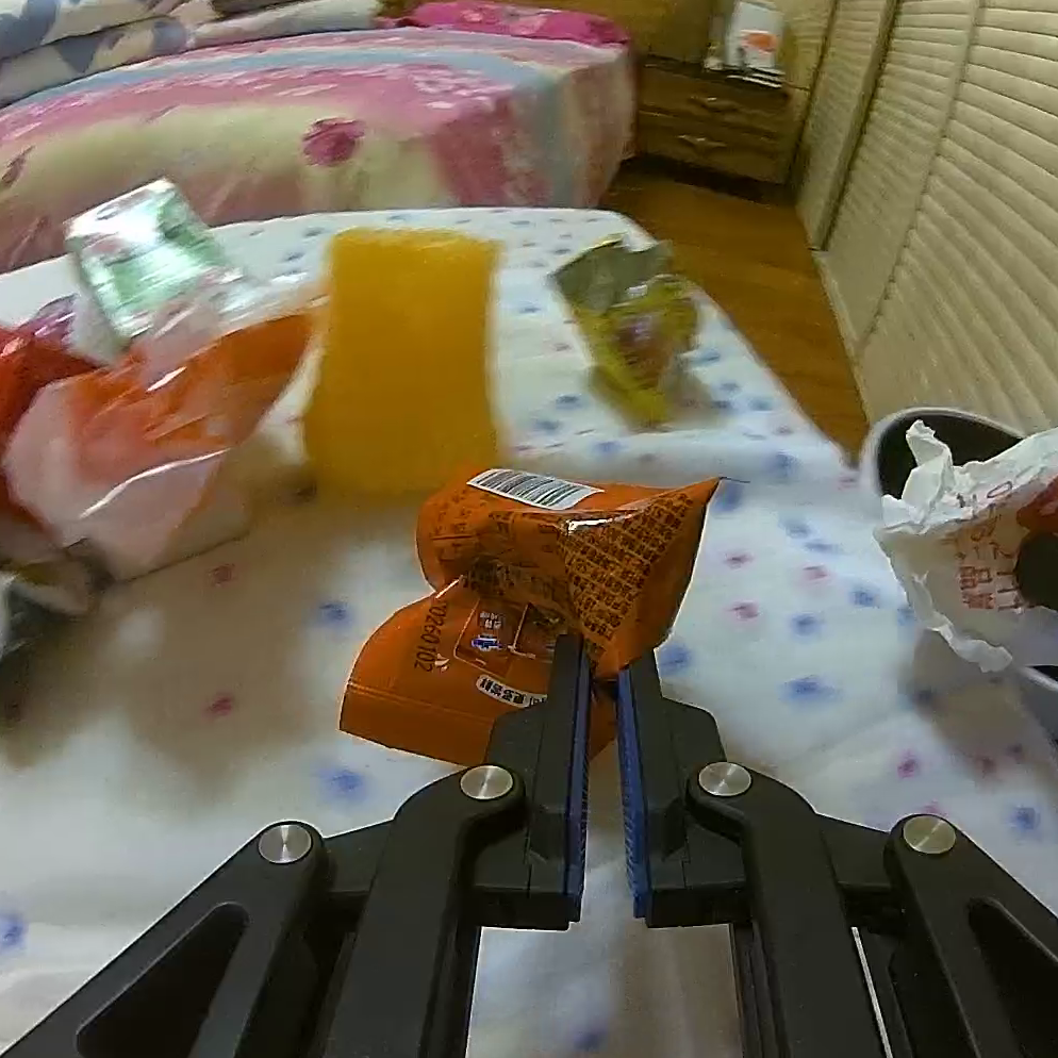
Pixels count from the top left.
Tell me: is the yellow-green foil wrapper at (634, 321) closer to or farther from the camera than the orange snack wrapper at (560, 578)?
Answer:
farther
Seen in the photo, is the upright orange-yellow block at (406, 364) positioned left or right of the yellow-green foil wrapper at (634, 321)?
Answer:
left
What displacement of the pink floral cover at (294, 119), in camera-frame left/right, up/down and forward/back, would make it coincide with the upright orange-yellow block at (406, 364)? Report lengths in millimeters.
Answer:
right 265 mm; down 353 mm; back 395 mm
